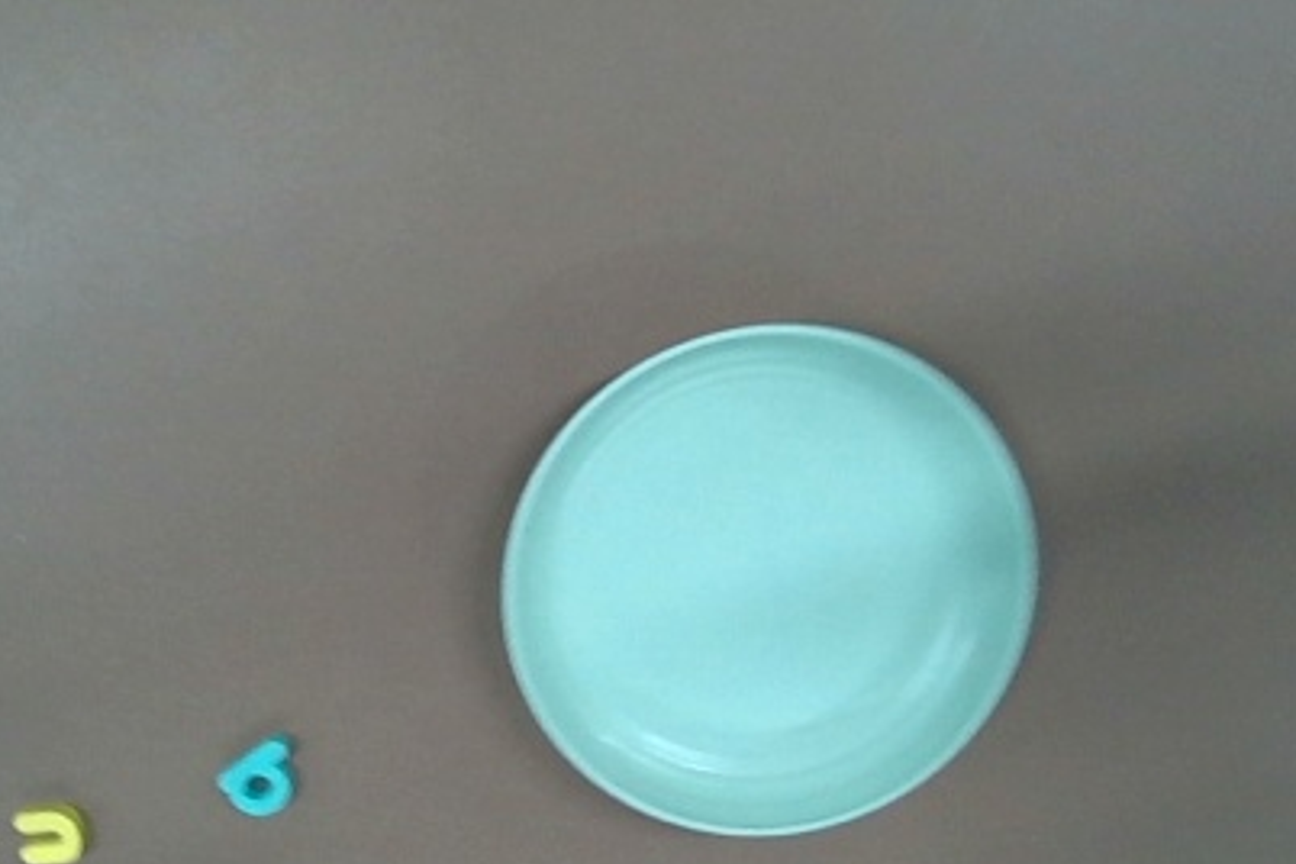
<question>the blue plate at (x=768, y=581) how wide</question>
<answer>20 centimetres.</answer>
